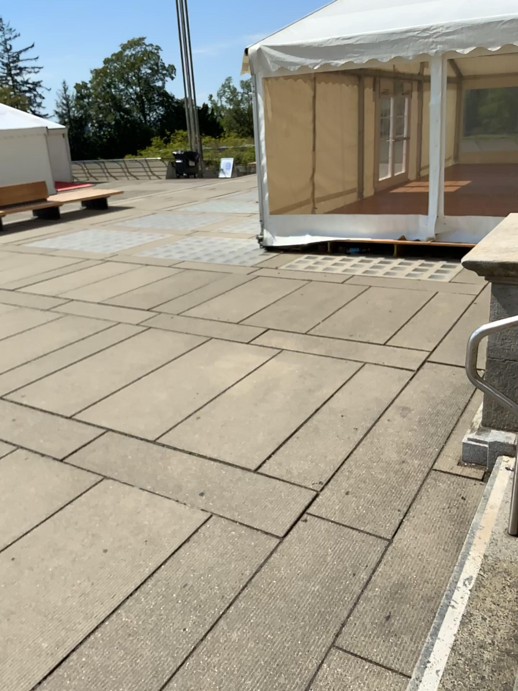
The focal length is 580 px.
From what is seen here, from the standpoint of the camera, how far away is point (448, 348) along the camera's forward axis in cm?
466

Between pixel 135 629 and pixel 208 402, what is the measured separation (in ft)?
6.29

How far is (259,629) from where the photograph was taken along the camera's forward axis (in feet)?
7.25

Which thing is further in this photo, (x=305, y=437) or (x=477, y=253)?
(x=305, y=437)

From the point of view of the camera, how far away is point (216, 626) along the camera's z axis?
7.32ft

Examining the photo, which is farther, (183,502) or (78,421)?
(78,421)

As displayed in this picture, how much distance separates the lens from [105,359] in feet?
16.1

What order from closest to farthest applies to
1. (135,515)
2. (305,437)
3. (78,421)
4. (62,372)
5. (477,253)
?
(477,253) → (135,515) → (305,437) → (78,421) → (62,372)

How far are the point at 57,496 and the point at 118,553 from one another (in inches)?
25.7

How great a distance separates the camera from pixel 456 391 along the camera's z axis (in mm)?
3984

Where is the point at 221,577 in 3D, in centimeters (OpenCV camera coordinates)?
(-16, 102, 247)

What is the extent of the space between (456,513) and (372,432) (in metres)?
0.84

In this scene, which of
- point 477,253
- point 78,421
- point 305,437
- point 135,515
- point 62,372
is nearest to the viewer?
point 477,253

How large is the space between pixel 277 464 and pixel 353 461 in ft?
1.39

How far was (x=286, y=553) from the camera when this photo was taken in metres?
2.59

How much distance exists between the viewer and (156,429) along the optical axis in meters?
3.73

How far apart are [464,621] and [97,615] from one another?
1.40 m

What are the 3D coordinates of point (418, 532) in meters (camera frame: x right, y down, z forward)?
(0.74, 0.89, 2.66)

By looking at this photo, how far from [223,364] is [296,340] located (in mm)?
744

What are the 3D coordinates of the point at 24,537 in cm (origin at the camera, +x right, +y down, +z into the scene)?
(-113, 96, 280)

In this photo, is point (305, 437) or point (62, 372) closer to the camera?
point (305, 437)

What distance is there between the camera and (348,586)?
2381mm

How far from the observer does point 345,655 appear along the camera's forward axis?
2.06 metres
